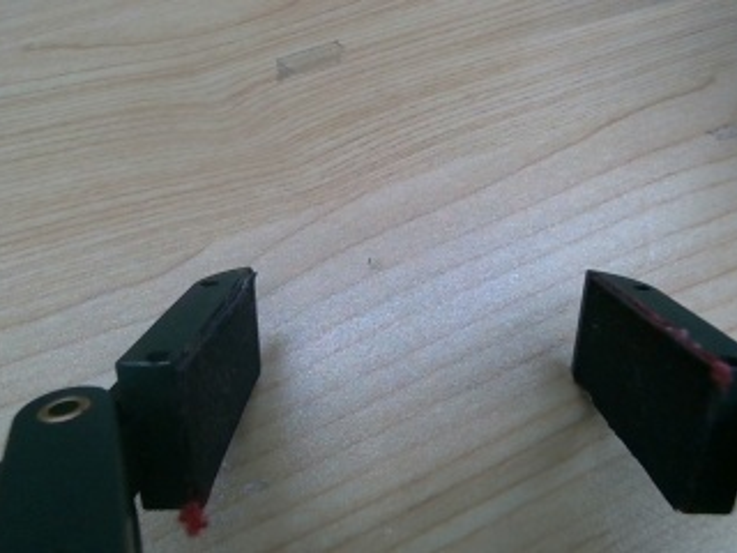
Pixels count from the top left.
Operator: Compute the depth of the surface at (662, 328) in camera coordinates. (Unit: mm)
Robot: 69
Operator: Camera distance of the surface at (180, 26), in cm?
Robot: 16.1
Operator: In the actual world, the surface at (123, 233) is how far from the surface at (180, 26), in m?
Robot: 0.081
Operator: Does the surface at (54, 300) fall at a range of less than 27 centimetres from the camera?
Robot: yes
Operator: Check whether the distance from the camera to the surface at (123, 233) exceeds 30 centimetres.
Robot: no
